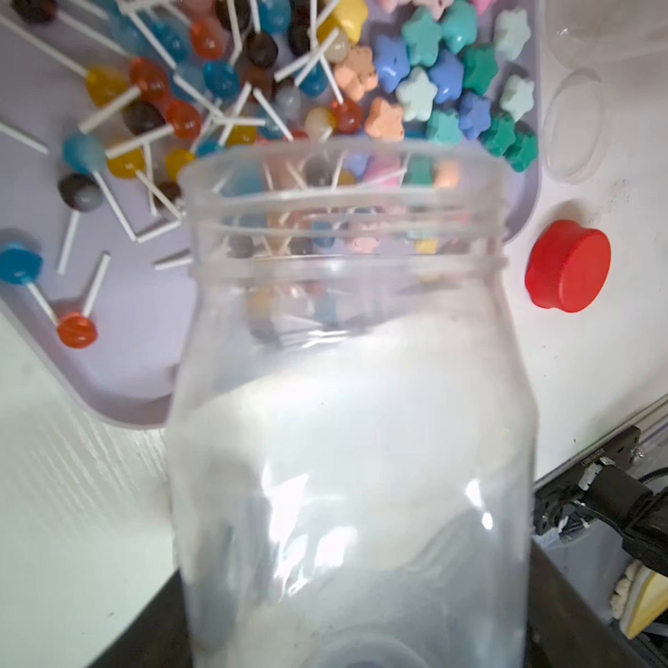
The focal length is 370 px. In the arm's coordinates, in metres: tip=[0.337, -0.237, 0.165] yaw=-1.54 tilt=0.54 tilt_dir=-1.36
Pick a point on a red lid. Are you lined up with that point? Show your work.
Red lid: pixel (569, 260)
Where the gripper would land: (238, 339)
Offset right in the image ≈ 0.244 m
Offset up in the image ≈ 0.023 m
Image right, in the arm's axes = (cos(yaw), sin(yaw)) = (cos(-1.54), sin(-1.54)) = (0.031, -1.000)
Image up, in the arm's axes = (-sin(yaw), cos(yaw)) = (1.000, 0.031)
Move = offset right * image right + offset up * image up = 0.244 * (0.031, -1.000) + 0.023 * (1.000, 0.031) = (0.031, -0.243) m
Target = tip + move = (0.337, -0.237) + (0.031, -0.243) = (0.368, -0.480) m
Length of the move = sqrt(0.031^2 + (-0.243)^2) = 0.245 m
Lined up (within 0.02 m)? 0.245 >= 0.02, so no
